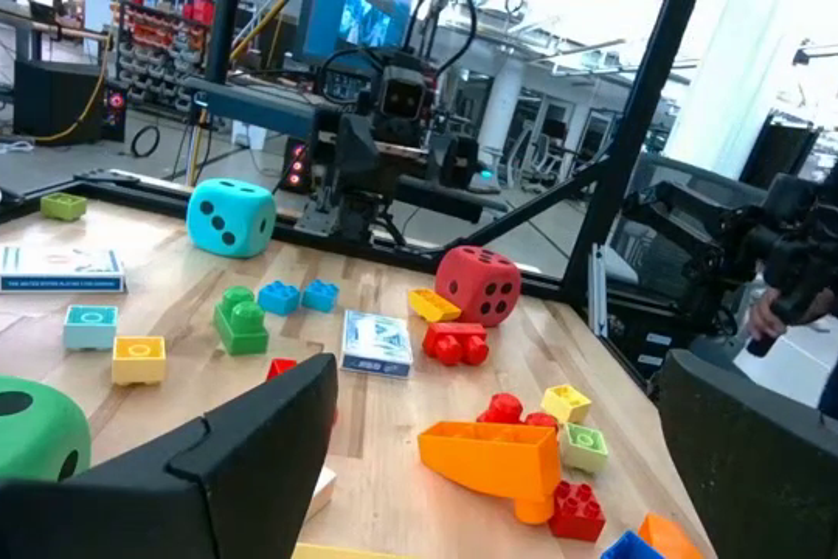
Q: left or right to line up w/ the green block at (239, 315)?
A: left
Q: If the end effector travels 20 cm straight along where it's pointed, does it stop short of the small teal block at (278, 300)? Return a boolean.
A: true
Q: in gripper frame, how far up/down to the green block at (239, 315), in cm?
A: down 11.3
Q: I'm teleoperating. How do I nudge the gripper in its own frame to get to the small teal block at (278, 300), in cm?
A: left 18.5 / down 13.4 / forward 37.6
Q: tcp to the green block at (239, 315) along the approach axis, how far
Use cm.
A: 28.9
